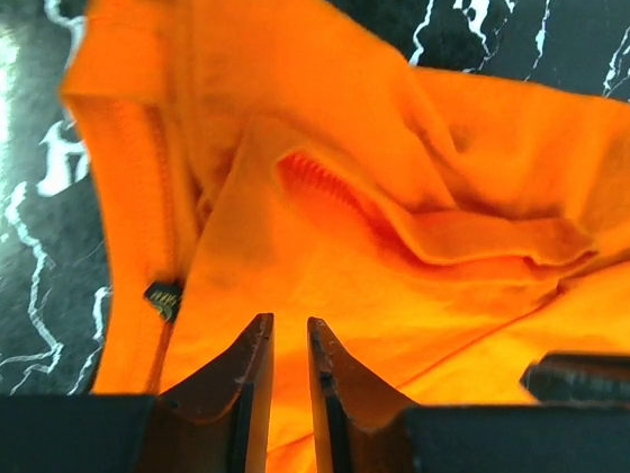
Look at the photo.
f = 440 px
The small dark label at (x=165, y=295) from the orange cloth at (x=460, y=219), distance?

The small dark label at (x=165, y=295) and the orange cloth at (x=460, y=219) are 5 inches apart.

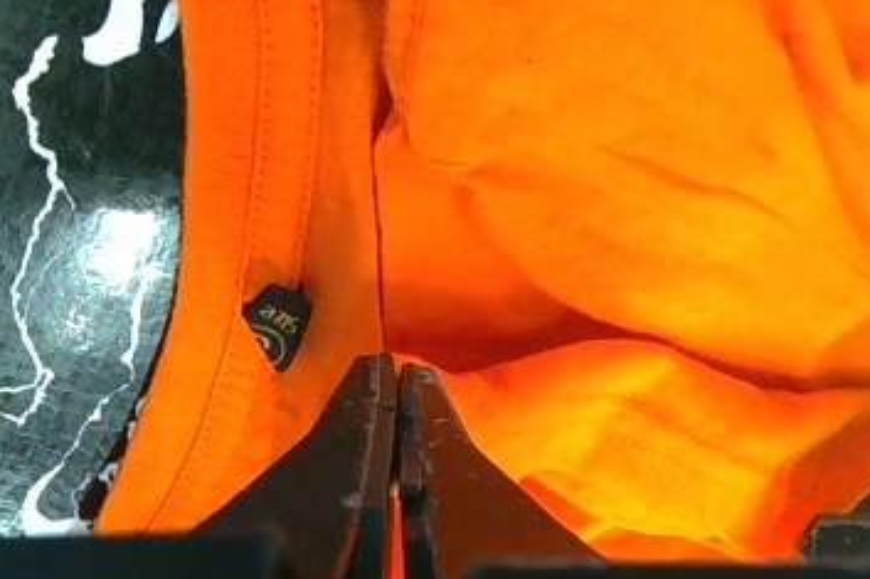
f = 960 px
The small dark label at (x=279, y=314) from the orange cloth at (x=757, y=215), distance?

The small dark label at (x=279, y=314) and the orange cloth at (x=757, y=215) are 4 inches apart.

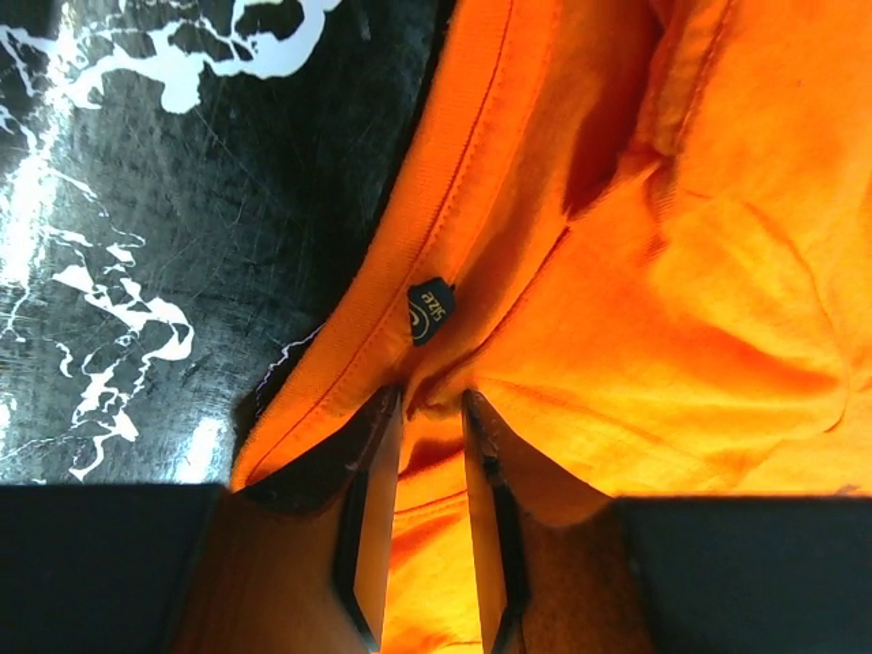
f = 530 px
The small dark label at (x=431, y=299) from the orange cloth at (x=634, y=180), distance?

The small dark label at (x=431, y=299) and the orange cloth at (x=634, y=180) are 2 inches apart.

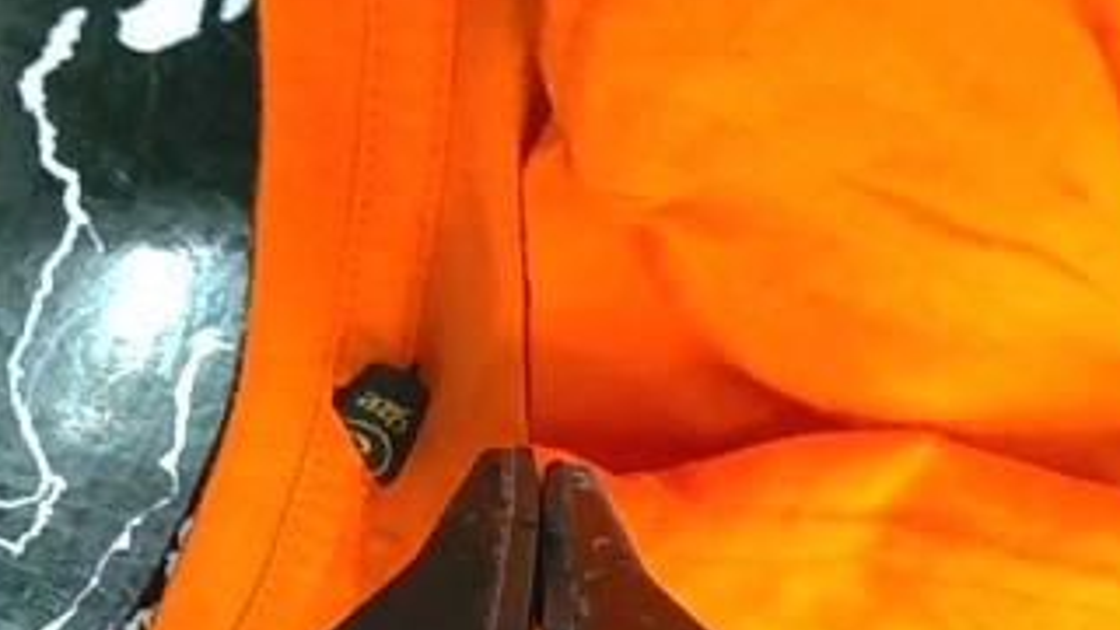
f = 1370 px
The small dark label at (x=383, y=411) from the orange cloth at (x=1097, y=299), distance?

The small dark label at (x=383, y=411) and the orange cloth at (x=1097, y=299) are 4 inches apart.

